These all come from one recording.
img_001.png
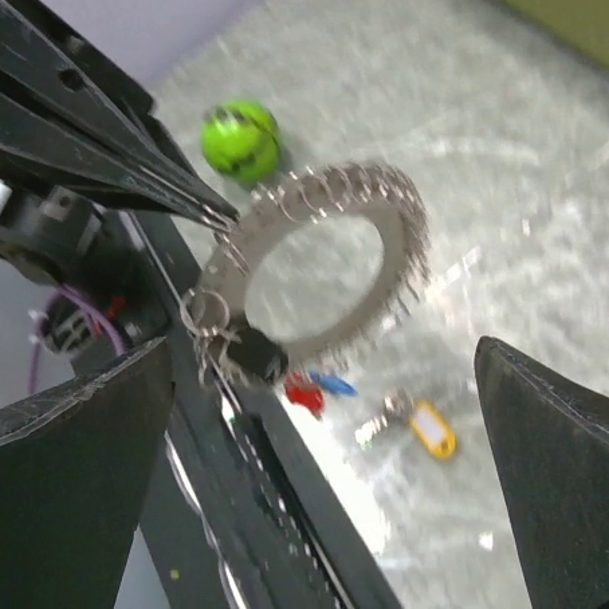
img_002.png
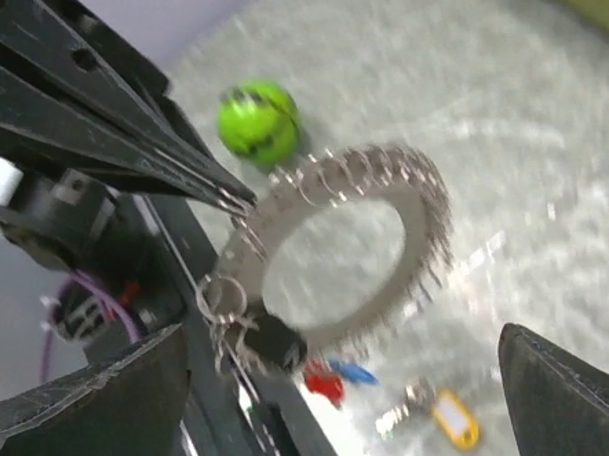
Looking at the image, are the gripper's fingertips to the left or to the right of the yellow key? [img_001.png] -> left
